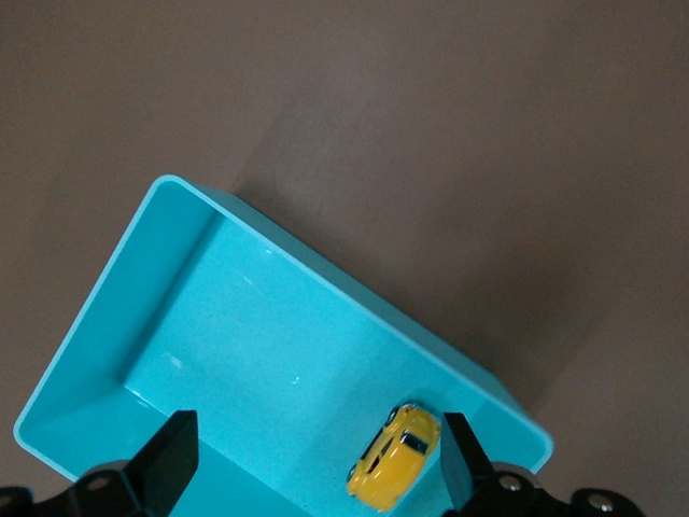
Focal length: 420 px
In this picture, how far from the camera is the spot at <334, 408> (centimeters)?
approximately 38.2 centimetres

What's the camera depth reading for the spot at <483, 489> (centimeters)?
approximately 10.3 centimetres

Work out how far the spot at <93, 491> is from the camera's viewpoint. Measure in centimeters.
approximately 10.0 centimetres

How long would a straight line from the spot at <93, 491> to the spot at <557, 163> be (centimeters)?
approximately 35.9 centimetres

